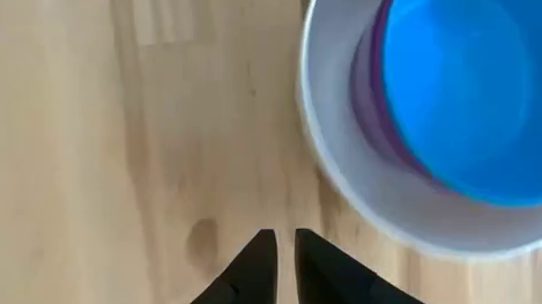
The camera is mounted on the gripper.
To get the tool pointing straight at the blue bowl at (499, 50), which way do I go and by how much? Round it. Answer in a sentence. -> Correction is 11 cm to the right and 5 cm up.
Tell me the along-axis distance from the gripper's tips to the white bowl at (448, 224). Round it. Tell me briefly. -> Something like 5 cm.
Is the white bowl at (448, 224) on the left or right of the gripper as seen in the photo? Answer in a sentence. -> Pretty sure it's right.
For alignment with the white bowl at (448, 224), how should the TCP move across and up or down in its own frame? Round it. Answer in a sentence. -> To line the gripper up with the white bowl at (448, 224) in its own frame, it should move 8 cm to the right and 2 cm down.
